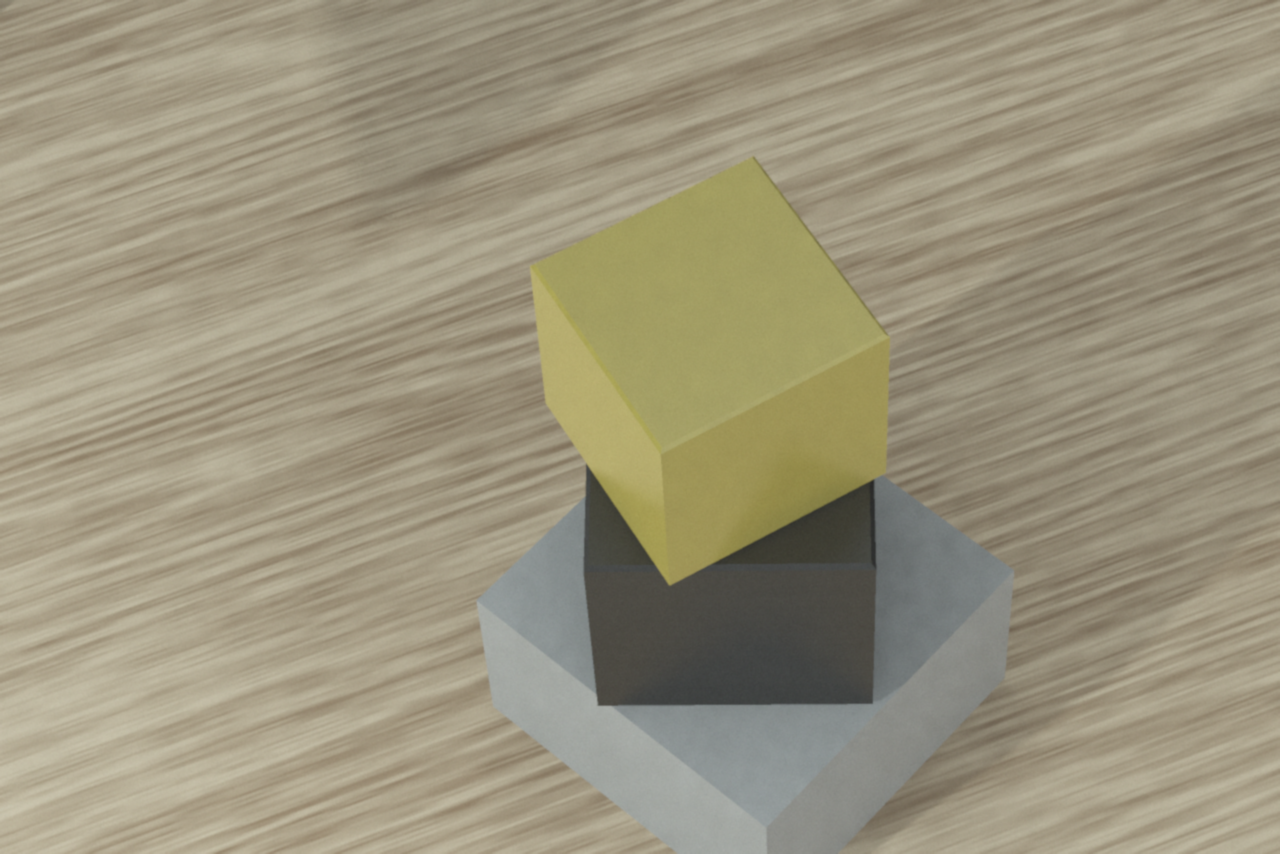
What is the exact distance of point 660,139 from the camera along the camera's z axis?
0.68 meters

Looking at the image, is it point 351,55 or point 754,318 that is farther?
point 351,55

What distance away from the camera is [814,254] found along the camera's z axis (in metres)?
0.52

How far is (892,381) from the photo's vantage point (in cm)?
64.5

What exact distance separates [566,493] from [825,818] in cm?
8.6

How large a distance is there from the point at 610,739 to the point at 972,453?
0.308 feet

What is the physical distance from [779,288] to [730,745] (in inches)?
3.40

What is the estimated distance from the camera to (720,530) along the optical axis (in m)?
0.53

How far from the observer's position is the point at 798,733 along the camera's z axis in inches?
22.37

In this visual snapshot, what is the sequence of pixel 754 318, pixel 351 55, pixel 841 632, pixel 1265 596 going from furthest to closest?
1. pixel 351 55
2. pixel 1265 596
3. pixel 841 632
4. pixel 754 318

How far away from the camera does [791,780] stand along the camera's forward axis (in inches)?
22.20

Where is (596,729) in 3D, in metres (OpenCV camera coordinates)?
(-0.007, 0.048, 0.585)

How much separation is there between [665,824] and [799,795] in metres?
0.04

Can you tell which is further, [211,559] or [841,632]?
[211,559]

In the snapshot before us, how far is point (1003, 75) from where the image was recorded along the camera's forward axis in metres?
0.68

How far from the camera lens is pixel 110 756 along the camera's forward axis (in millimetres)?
611

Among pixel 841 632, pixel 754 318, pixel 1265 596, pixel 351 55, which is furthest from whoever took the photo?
pixel 351 55

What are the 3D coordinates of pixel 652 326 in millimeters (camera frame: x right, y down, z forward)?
(2, -14, 514)

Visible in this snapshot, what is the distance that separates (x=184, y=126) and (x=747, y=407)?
8.25 inches

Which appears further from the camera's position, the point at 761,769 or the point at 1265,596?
the point at 1265,596

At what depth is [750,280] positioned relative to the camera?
1.696 feet

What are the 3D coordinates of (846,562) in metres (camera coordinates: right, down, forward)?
(0.030, 0.020, 0.535)
